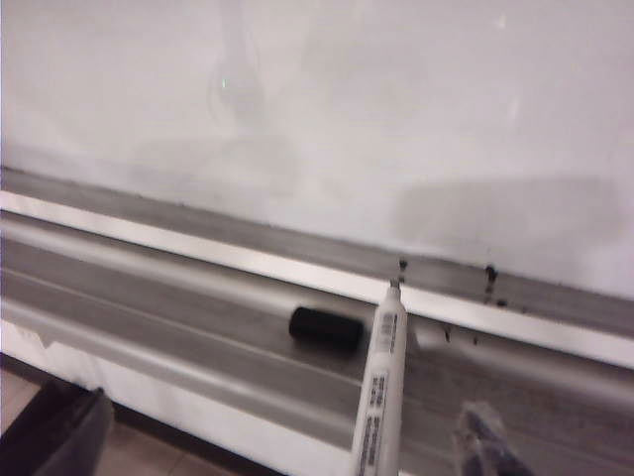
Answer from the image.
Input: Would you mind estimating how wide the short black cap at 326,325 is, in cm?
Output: 1.3 centimeters.
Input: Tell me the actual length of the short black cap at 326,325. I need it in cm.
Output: 3.3 centimeters.
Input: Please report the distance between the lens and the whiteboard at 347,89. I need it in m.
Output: 0.166 meters.
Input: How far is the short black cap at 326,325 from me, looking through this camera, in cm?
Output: 20.5 centimeters.
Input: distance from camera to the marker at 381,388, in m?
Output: 0.159 meters.
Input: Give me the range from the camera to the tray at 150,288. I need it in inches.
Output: 9.8 inches.
